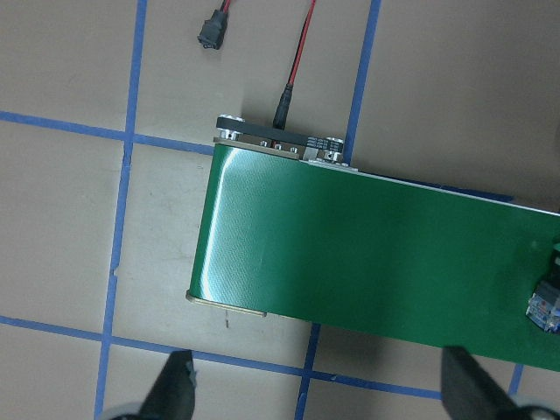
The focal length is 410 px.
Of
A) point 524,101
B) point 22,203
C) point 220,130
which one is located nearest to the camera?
point 220,130

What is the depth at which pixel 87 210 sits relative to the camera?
1.494ft

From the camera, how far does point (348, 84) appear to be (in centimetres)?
42.6

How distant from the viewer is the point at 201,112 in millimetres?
435

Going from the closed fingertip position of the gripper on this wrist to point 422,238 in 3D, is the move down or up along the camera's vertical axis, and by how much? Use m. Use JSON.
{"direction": "up", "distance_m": 0.033}

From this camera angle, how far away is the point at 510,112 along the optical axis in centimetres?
42.6

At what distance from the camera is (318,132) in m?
0.434

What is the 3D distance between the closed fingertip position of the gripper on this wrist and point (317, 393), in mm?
356

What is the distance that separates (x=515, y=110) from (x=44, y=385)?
62.3 centimetres

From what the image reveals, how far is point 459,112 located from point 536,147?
9.1 centimetres

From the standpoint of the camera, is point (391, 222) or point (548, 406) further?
point (548, 406)

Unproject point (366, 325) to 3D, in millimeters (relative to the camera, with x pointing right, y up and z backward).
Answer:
(80, -109, -388)

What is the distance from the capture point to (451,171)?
43.6 centimetres

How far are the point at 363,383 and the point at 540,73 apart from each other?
0.389 m

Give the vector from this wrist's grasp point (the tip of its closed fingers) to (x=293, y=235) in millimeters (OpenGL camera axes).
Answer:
(-2, 35, -219)

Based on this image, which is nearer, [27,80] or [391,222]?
[391,222]

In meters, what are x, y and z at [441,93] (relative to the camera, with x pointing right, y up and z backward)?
(0.167, 0.124, -0.425)

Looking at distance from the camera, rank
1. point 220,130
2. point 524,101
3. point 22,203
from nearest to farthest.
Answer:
point 220,130 → point 524,101 → point 22,203

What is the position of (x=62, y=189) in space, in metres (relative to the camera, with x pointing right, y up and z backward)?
(-0.245, 0.025, -0.453)

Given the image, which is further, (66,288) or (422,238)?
(66,288)

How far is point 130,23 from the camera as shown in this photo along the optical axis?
42.4 centimetres

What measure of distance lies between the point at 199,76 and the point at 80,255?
0.797 ft

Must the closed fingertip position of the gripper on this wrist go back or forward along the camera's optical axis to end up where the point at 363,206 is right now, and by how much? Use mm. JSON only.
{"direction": "forward", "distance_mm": 215}

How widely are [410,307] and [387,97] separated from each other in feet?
0.708

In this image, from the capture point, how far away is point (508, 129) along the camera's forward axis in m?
0.428

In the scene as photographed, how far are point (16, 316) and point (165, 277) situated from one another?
0.188 m

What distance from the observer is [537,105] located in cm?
42.4
